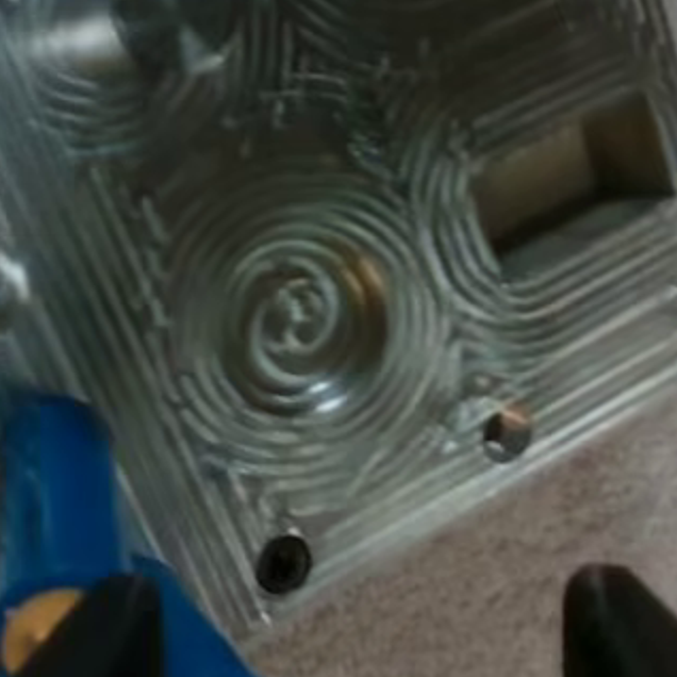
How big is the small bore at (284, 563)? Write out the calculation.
Real size ≈ 1.0 cm
Edge pixels: (284, 537), (284, 595)
Size in pixels = 595 - 537 = 58 px
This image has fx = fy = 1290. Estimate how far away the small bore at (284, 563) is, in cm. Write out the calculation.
Depth = focal length · real size / size in pixels = 1290 · 1.0 / 58 = 22.2 cm
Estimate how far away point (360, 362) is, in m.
0.22
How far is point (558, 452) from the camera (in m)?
0.24
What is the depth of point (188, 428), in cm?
21.2
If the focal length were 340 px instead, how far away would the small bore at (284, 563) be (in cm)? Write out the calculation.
Depth = focal length · real size / size in pixels = 340 · 1.0 / 58 = 5.9 cm
